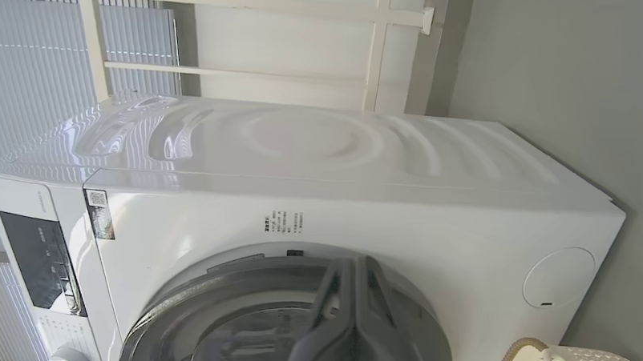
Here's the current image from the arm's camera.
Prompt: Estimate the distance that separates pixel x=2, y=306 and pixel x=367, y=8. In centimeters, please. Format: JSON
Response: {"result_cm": 164.2}

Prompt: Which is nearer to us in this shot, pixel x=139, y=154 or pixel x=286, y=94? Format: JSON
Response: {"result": "pixel x=139, y=154"}

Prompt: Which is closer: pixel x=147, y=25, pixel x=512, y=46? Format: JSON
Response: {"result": "pixel x=512, y=46"}

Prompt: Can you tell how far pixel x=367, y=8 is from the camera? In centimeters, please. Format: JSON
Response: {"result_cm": 109.5}

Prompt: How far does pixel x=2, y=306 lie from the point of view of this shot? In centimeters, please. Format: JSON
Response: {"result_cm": 144.7}

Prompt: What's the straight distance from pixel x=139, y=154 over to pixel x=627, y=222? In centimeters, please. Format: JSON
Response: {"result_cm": 63.0}

